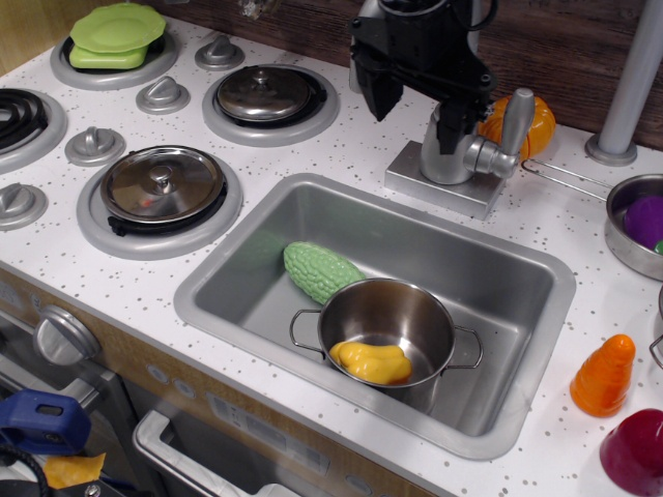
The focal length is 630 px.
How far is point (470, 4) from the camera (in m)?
0.35
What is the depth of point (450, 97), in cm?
36.6
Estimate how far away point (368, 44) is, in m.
0.39
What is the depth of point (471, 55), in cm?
35.5
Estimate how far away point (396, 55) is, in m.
0.36
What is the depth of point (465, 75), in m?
0.35
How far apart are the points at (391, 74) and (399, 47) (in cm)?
3.8
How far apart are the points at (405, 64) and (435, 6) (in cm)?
4.8
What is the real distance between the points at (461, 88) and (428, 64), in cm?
2.4
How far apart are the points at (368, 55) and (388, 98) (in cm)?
4.2
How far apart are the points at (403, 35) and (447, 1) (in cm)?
3.2
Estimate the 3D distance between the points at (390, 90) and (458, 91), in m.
0.07
